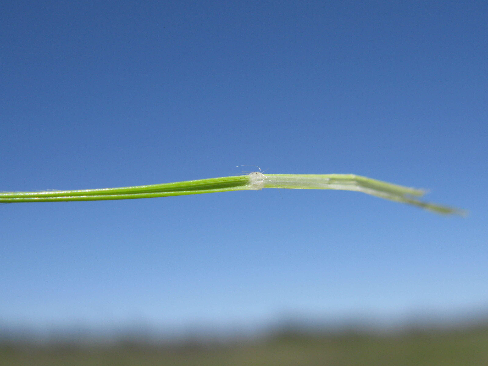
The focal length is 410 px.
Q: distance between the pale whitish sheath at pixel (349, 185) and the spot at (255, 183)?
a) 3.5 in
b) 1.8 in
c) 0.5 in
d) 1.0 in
c
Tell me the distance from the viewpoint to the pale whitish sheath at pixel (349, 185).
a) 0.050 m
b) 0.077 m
a
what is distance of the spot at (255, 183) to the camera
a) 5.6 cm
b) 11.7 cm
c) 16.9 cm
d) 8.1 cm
a
